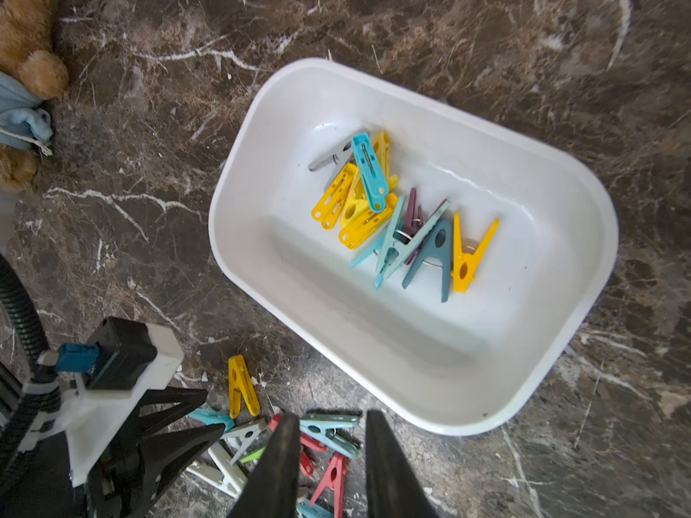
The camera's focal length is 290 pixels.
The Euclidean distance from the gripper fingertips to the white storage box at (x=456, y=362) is 16.1 cm.
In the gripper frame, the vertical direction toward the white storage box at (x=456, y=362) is down.
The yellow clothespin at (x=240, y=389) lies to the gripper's left.
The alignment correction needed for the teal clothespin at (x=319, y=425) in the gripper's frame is 1.2 cm left and 14.7 cm down.
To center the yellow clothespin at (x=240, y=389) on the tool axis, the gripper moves 9.1 cm left and 14.7 cm down.
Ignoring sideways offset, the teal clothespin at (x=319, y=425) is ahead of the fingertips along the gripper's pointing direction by 10.8 cm.
